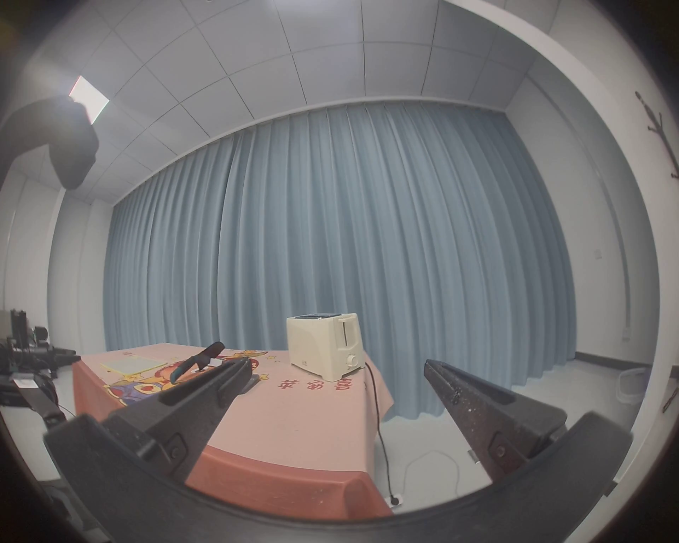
Query: Please give distance of the spot at pixel (183, 334) from the spot at pixel (286, 223). Answer in cm. Roughly is fine. Spell it out.
Result: One hundred forty-three centimetres.
Query: Tell me the distance between the spot at pixel (256, 393) and the spot at pixel (455, 220). Answer in cm. Roughly is fine. Spell it out.
Result: One hundred forty-two centimetres.
Query: Is the spot at pixel (256, 393) more remote from the camera than the spot at pixel (262, 418)?
Result: Yes.
Query: I want to know how far the spot at pixel (286, 223) is from the camera. Answer in cm. Roughly is fine. Spell it out.
Result: One hundred thirty centimetres.
Query: distance from the spot at pixel (262, 418) to the spot at pixel (465, 147), in cm? Roughly is fine. Spell it out.
Result: One hundred ninety-seven centimetres.
Query: For this image, determine the depth of the spot at pixel (465, 147). Answer in cm. Roughly is fine. Spell it out.
Result: One hundred fifteen centimetres.
Query: Would you say the spot at pixel (455, 220) or the spot at pixel (183, 334) is farther from the camera?
Result: The spot at pixel (183, 334).
